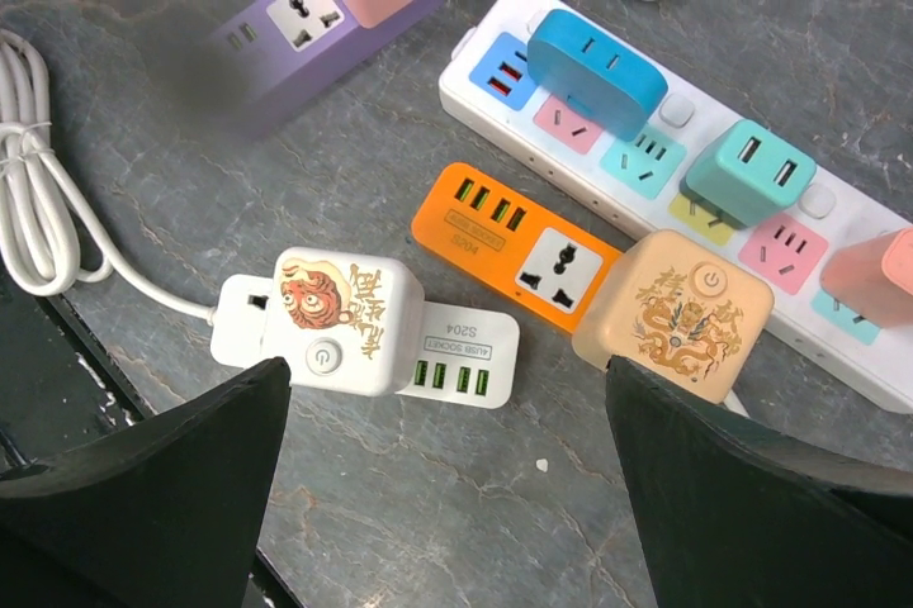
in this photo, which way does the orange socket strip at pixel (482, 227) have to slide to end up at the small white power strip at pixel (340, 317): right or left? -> left
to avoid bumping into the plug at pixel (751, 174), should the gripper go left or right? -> left
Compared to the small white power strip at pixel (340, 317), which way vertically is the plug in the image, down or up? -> up
